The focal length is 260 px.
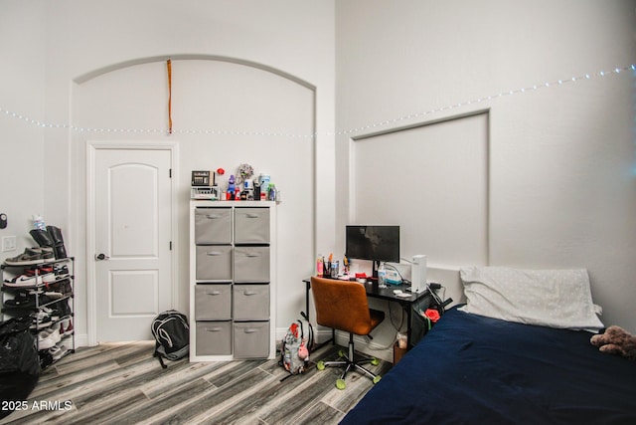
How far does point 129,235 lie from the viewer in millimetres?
2820

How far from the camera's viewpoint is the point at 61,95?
273cm

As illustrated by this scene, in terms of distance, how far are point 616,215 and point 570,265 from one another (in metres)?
0.40

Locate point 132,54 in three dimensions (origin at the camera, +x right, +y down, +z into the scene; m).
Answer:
(-2.02, -1.72, 2.80)

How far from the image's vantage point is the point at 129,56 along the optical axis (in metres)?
2.79

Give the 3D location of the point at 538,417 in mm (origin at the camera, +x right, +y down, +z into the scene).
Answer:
(762, 709, 890)

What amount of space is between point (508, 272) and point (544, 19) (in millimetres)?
1830

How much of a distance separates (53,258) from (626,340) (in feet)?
13.9

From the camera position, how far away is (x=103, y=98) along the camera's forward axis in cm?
286

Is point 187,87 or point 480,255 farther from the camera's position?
point 187,87

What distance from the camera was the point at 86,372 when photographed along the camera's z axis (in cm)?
227

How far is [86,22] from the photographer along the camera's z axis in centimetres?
276

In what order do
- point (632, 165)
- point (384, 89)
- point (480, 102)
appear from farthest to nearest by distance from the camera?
point (384, 89), point (480, 102), point (632, 165)

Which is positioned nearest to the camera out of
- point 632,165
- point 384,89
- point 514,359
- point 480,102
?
point 514,359

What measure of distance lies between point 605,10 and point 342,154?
210 centimetres

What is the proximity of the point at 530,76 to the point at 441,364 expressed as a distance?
2084mm

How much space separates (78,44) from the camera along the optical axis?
9.03 ft

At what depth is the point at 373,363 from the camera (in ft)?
7.82

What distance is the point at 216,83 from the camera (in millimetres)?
2947

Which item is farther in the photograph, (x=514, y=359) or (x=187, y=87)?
(x=187, y=87)

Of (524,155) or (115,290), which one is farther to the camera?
(115,290)

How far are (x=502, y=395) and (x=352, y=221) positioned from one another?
6.41ft

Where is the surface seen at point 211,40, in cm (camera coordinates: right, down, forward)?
(-119, -192, 288)
